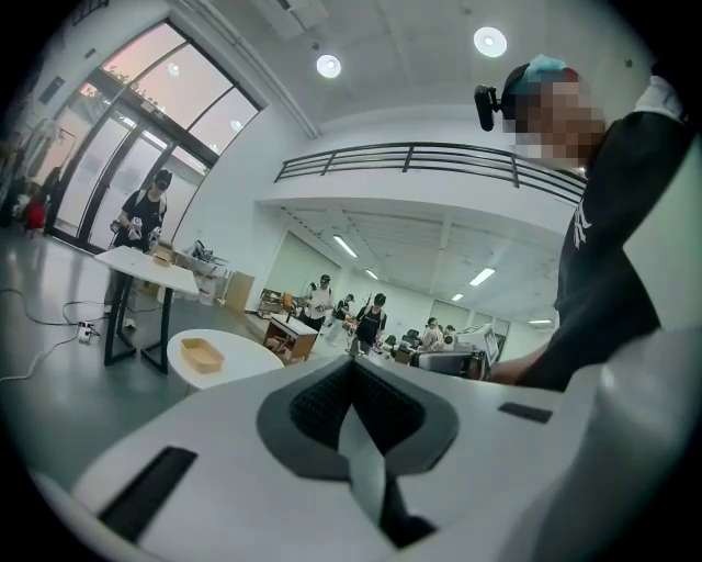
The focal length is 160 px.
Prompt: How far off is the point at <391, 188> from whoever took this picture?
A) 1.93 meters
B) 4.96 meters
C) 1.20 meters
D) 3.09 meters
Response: A)

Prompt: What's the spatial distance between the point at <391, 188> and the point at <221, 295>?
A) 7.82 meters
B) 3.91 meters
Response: B)

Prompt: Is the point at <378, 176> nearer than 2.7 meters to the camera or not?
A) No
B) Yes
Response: B)

